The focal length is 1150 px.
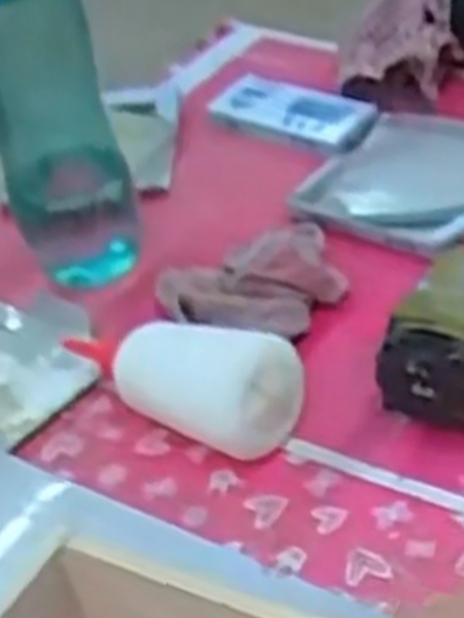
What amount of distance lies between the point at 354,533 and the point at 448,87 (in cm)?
42.4

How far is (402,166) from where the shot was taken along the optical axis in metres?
0.795

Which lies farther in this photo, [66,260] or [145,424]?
[66,260]

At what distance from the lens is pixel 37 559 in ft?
1.452

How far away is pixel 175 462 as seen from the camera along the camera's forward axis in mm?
620

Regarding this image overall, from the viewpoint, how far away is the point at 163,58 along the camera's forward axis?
1495 millimetres

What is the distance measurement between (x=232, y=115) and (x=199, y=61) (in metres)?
0.152

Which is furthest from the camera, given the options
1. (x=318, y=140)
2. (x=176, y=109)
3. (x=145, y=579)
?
(x=176, y=109)

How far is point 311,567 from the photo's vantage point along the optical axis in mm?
542

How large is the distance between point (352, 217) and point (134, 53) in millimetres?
796

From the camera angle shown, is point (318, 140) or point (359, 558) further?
point (318, 140)

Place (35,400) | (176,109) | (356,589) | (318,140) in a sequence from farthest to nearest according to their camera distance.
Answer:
(176,109), (318,140), (35,400), (356,589)

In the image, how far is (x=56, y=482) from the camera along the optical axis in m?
0.592

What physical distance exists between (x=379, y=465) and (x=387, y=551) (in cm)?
6.0

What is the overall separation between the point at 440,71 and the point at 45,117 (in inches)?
11.61

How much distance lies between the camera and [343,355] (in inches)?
26.19

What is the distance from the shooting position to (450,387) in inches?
22.32

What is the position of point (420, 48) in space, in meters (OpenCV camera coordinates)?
(0.141, -0.193, 0.868)

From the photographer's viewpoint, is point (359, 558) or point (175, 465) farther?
point (175, 465)

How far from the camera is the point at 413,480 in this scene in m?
0.571

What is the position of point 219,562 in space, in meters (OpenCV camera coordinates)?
(-0.006, 0.119, 0.536)

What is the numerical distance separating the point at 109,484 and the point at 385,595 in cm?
17.0

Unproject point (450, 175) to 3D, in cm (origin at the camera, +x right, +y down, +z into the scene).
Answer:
(14.7, -9.0, 77.5)
